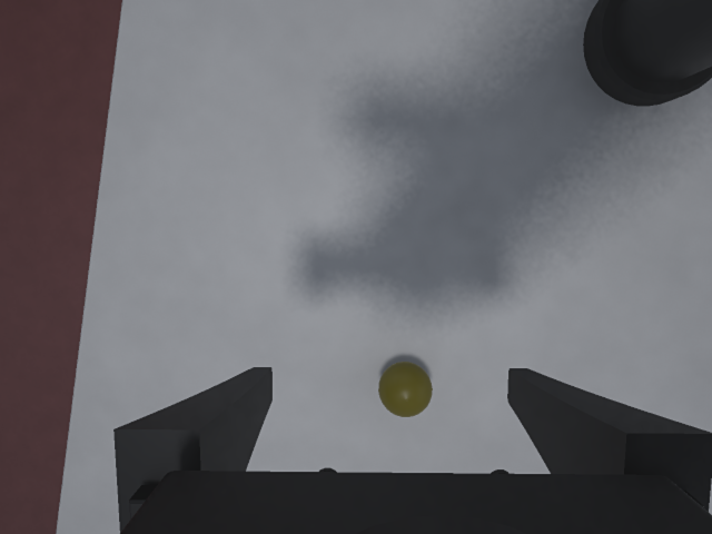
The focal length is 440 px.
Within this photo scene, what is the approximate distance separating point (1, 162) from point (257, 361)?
1.38 meters

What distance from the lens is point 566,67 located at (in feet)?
1.03

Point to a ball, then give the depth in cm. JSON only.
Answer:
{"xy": [405, 389], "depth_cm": 30.9}

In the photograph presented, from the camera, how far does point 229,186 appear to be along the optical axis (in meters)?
0.34

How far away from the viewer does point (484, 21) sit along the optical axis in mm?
313

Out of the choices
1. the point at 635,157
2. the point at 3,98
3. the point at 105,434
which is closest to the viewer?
the point at 635,157

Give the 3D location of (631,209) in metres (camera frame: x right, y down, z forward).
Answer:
(0.201, -0.042, 0.323)

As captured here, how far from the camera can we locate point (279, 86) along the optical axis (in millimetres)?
326

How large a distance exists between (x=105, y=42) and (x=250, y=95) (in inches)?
46.98

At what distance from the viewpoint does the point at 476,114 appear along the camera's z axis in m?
0.32

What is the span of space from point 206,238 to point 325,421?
0.567ft

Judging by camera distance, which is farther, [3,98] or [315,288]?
[3,98]

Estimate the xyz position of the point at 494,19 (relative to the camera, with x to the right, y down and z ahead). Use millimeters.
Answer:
(98, -175, 313)

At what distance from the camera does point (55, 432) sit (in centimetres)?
137.4

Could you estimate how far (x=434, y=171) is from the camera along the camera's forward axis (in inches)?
12.90

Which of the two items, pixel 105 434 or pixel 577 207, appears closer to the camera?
pixel 577 207

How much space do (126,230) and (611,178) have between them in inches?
14.48

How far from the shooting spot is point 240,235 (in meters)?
0.34
